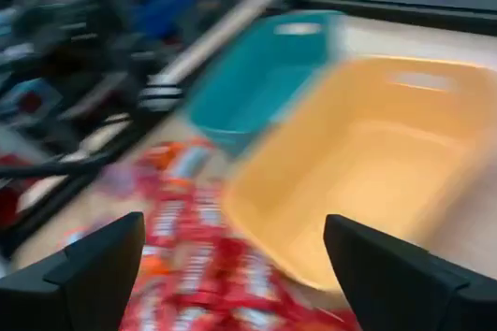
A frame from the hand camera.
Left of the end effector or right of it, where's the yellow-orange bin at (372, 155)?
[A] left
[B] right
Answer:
[B]
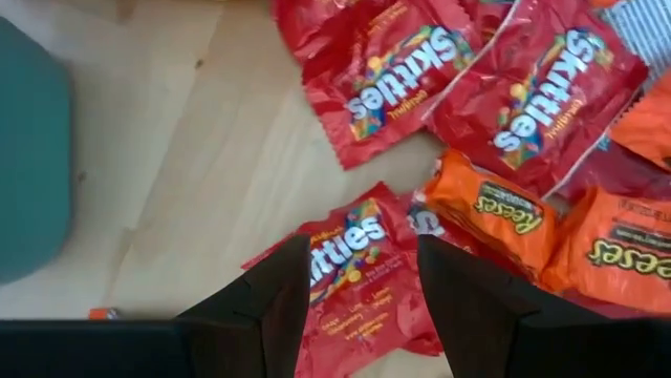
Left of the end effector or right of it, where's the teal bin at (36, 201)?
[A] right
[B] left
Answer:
[B]
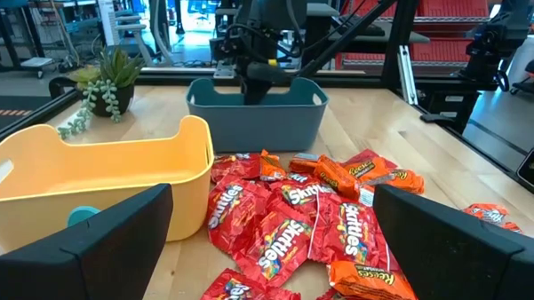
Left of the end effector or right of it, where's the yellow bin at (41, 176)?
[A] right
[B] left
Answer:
[B]
